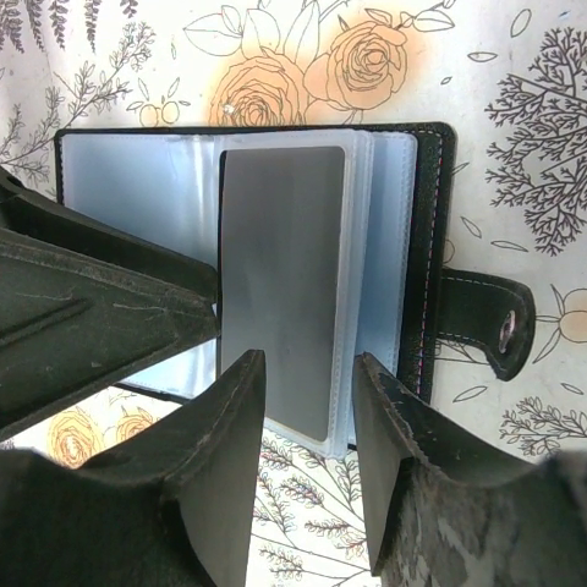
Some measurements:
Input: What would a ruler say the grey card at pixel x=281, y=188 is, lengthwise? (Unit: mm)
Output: Around 85 mm, longest side.
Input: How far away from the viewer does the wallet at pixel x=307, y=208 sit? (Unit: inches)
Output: Maybe 6.0 in.
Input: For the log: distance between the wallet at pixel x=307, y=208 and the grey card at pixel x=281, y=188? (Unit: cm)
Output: About 1.2 cm.
